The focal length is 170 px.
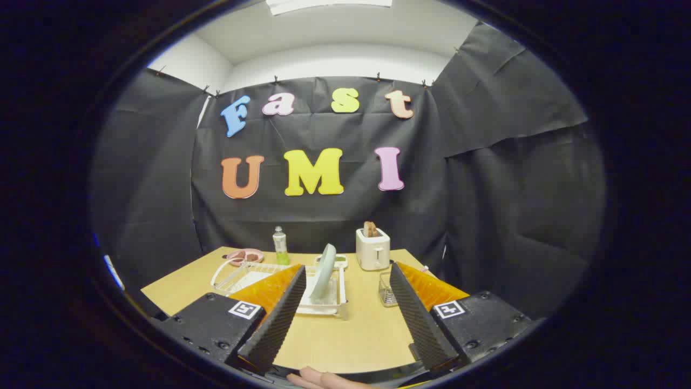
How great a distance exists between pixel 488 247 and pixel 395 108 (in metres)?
1.159

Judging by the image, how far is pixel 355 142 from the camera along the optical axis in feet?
3.383

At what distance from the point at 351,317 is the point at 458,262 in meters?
0.850

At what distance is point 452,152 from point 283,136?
1101 mm

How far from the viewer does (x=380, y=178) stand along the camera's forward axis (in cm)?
104.4

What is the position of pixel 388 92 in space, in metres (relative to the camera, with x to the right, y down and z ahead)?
(0.287, -0.931, 1.055)

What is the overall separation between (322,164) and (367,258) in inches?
25.89

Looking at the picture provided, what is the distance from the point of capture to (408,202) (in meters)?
1.066

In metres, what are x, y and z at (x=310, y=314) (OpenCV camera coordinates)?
(-0.114, 0.378, 0.378)

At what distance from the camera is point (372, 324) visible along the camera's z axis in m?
0.332

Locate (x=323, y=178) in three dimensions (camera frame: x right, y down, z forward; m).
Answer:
(-0.159, -0.139, 1.013)

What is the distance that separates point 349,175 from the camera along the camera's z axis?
102.8cm

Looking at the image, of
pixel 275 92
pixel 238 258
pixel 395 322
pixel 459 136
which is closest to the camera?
pixel 395 322

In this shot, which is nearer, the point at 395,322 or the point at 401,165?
the point at 395,322

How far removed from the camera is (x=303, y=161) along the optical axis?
3.276 ft

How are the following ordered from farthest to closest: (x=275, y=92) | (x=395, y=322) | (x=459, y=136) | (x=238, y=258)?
(x=275, y=92) > (x=459, y=136) > (x=238, y=258) > (x=395, y=322)

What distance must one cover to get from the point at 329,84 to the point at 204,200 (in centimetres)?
131.4

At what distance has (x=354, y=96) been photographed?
3.363ft

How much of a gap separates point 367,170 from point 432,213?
543mm

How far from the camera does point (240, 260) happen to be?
68.4 cm

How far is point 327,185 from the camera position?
1016 millimetres

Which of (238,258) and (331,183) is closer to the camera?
(238,258)
